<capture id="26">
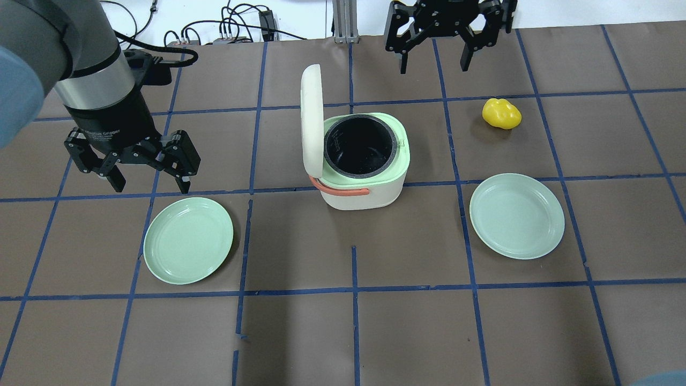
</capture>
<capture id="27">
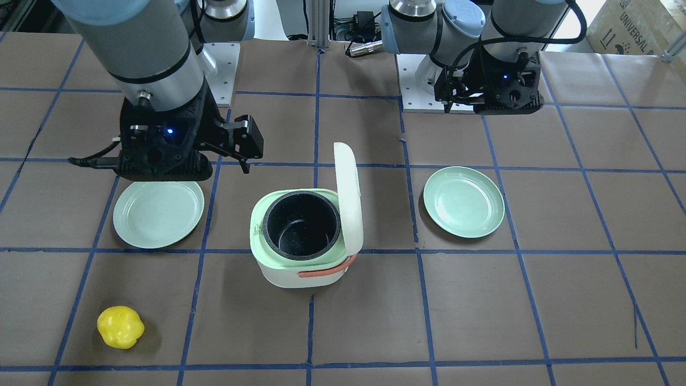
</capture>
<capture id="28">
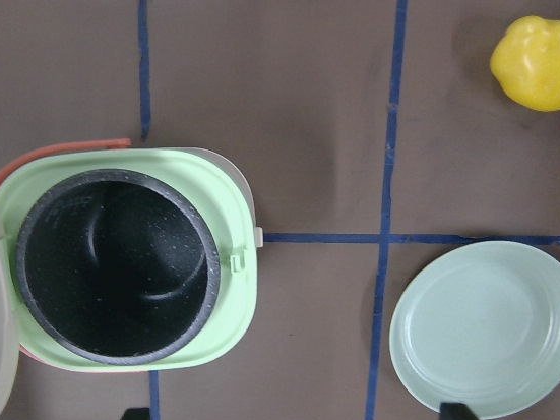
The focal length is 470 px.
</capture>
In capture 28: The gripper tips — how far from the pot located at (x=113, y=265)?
306mm.
